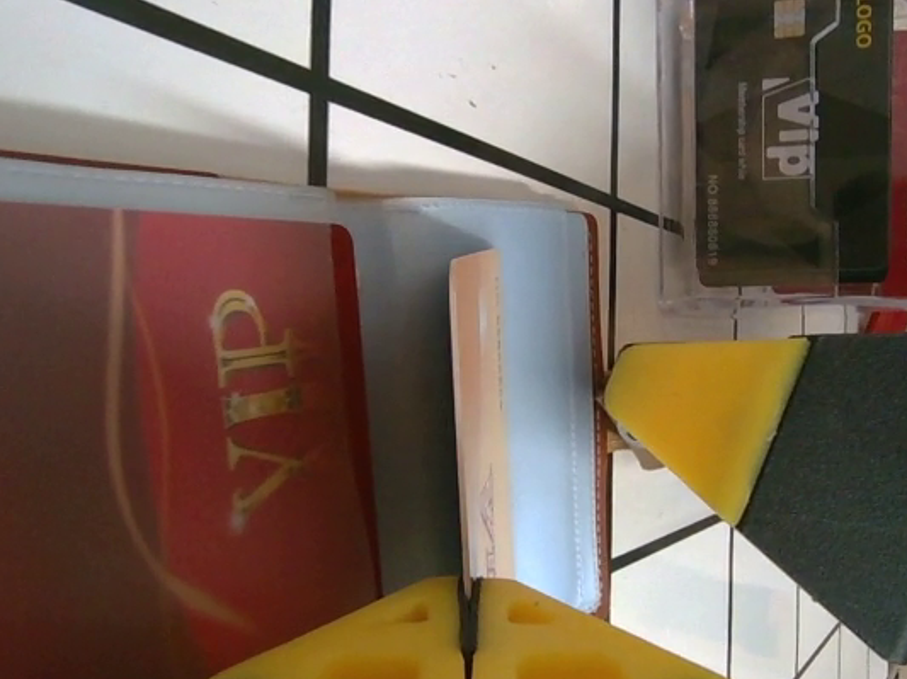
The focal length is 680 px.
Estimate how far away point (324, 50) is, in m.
0.109
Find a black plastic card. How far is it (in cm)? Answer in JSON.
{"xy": [793, 53], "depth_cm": 19.6}
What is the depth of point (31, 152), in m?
0.078
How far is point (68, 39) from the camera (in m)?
0.081
